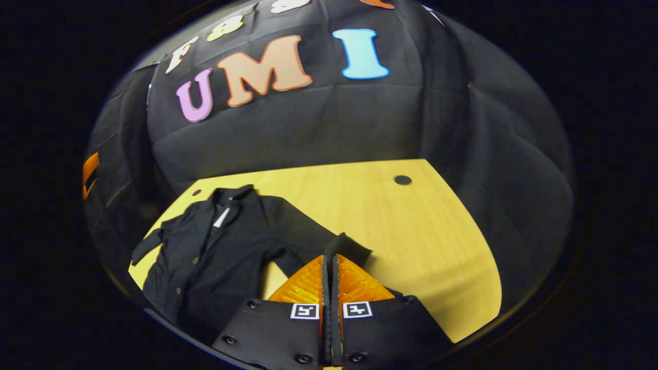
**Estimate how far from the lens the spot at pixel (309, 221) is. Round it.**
About 15 in

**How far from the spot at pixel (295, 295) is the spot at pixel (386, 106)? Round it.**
About 25 in

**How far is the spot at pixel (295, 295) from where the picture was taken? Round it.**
About 3 in

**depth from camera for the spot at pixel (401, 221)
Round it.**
About 14 in

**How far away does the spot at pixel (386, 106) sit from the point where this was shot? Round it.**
About 19 in

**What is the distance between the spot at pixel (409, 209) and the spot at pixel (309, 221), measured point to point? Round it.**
About 10 in

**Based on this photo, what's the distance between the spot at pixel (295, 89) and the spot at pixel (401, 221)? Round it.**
About 23 in

